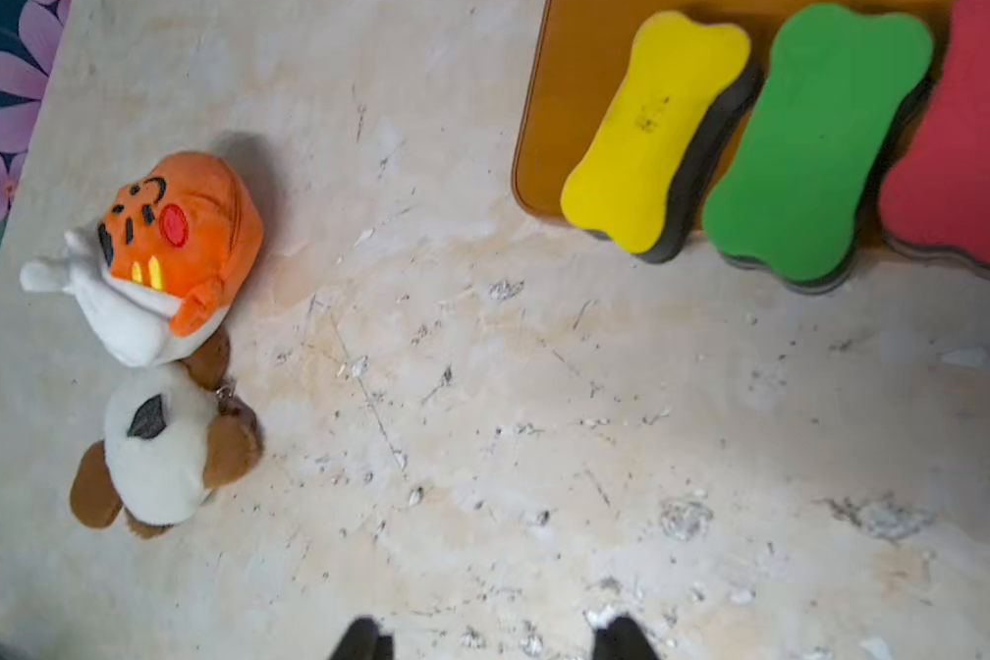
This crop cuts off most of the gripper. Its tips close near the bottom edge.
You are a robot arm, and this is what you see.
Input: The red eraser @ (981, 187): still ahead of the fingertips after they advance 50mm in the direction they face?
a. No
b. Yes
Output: b
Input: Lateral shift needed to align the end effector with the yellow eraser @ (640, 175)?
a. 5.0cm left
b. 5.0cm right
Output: b
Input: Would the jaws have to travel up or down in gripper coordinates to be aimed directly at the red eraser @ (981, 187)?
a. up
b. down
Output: a
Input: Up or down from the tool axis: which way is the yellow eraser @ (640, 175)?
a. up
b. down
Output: a
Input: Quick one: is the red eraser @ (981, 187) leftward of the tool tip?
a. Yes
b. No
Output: b
